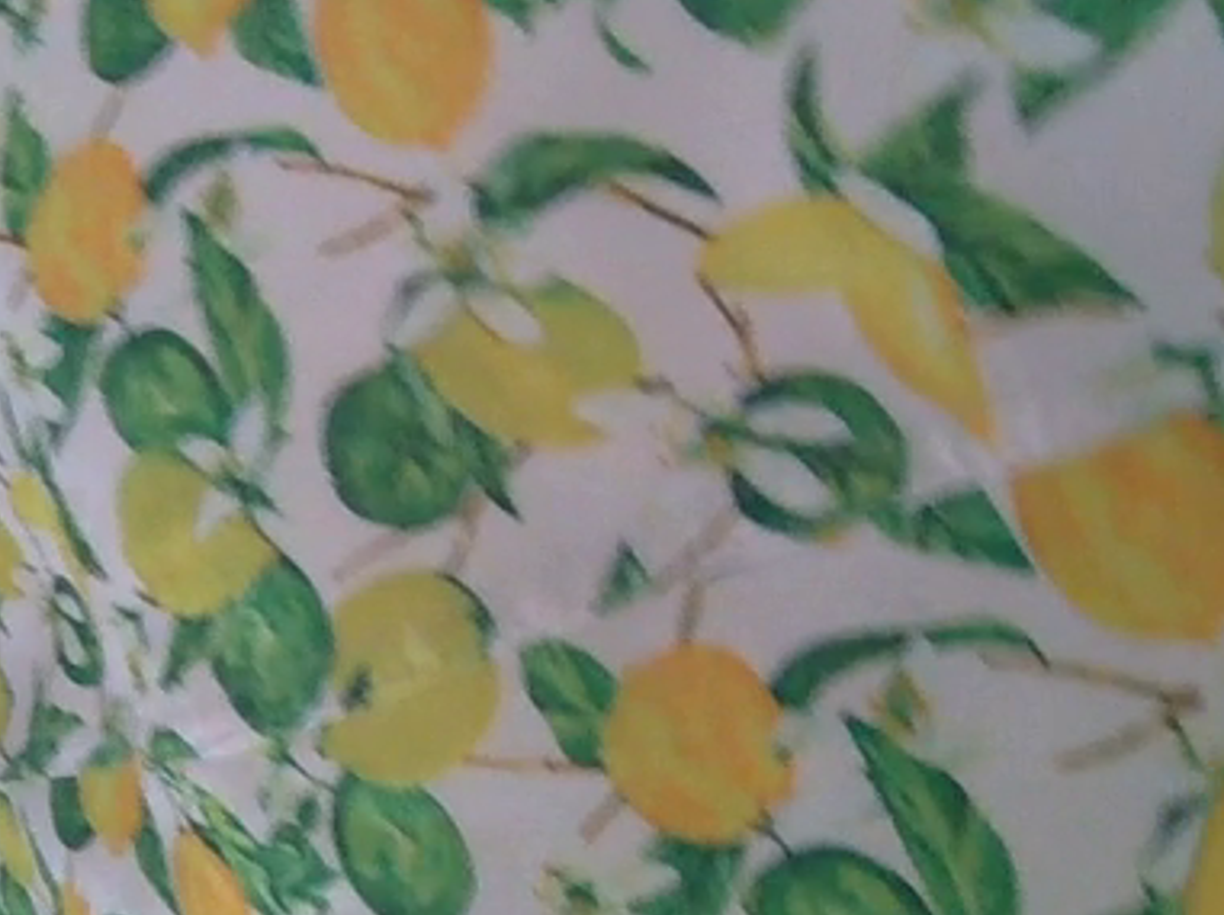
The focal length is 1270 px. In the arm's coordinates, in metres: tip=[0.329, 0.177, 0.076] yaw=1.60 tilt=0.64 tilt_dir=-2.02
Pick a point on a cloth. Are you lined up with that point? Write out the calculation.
Cloth: at (650, 662)
Where the gripper would land if it went straight down: (829, 635)
Offset right in the picture ≈ -0.022 m
Offset up in the picture ≈ -0.008 m
Picture right, in the arm's axes = (cos(yaw), sin(yaw)) = (cos(1.60), sin(1.60)) = (-0.029, 1.000)
Picture up, in the arm's axes = (-sin(yaw), cos(yaw)) = (-1.000, -0.029)
Move = offset right × picture right + offset up × picture up = -0.022 × (-0.029, 1.000) + (-0.008) × (-1.000, -0.029) = (0.009, -0.022) m
New position = tip + move = (0.329, 0.177) + (0.009, -0.022) = (0.338, 0.155) m
Distance to move = √(0.009² + (-0.022)²) = 0.024 m
Lined up (within 0.02 m)? 0.024 ≥ 0.02, so no
